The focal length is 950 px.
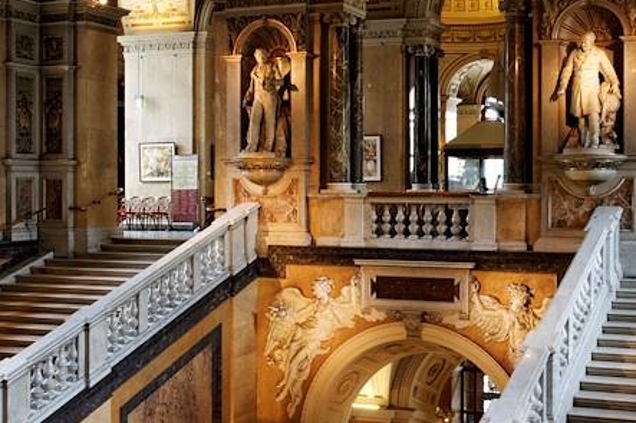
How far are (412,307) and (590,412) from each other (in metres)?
4.14

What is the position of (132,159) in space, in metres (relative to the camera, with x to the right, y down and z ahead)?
(-3.87, -1.10, 20.81)

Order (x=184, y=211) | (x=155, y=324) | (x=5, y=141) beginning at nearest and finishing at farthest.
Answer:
(x=155, y=324)
(x=5, y=141)
(x=184, y=211)

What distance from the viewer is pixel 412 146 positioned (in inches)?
682

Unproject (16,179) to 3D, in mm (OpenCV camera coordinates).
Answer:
(-4437, -478, 14844)

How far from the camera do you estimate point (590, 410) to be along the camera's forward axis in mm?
8464

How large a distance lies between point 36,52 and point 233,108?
11.4 ft

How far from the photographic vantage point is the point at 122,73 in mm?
25380

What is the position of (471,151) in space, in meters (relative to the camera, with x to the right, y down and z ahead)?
(2.74, -1.08, 16.83)

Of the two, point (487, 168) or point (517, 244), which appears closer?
point (517, 244)

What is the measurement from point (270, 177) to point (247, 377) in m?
2.75

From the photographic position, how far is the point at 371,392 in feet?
54.2

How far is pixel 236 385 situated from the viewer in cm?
1294

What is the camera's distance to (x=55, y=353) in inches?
392

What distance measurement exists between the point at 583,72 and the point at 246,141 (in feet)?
16.1

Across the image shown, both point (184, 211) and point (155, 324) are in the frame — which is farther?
point (184, 211)

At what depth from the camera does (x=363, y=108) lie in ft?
55.8

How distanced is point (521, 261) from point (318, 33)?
4364mm

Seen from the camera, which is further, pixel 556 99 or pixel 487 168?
pixel 487 168

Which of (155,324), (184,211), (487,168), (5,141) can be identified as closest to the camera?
(155,324)

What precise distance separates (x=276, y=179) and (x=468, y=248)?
119 inches

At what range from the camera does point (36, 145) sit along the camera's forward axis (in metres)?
15.2

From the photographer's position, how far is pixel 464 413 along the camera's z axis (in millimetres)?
23625
